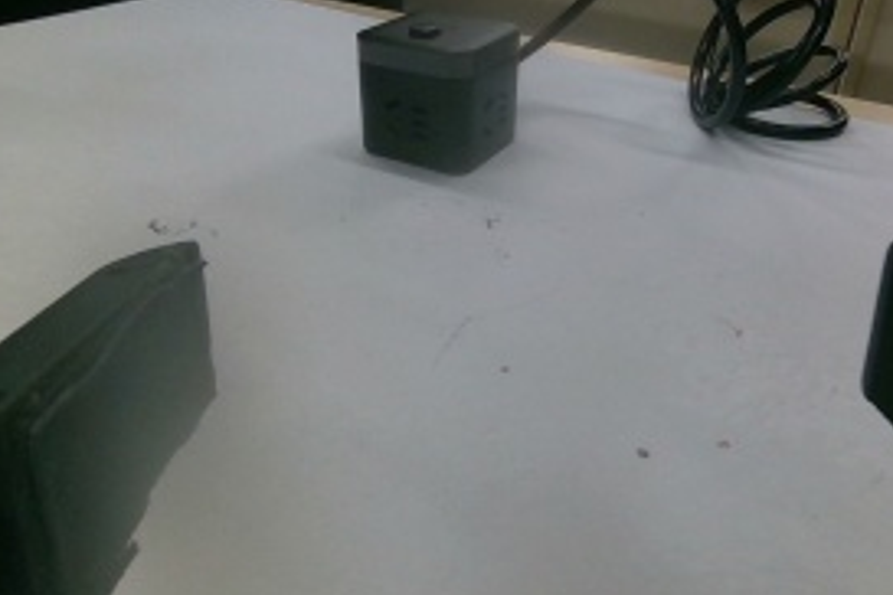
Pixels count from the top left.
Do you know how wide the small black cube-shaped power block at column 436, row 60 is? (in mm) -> 71 millimetres
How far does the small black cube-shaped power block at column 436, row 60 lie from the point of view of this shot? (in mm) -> 298 millimetres
